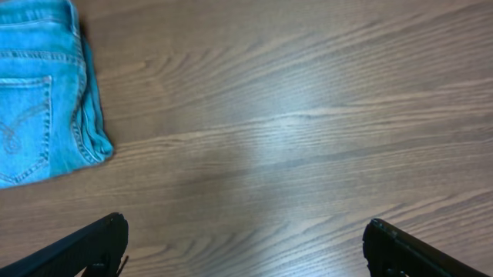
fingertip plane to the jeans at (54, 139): 21.8 centimeters
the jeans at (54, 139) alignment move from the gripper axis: left: 25.2 centimeters, down: 7.1 centimeters
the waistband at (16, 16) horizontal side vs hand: left
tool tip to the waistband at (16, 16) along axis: 29.6 centimeters
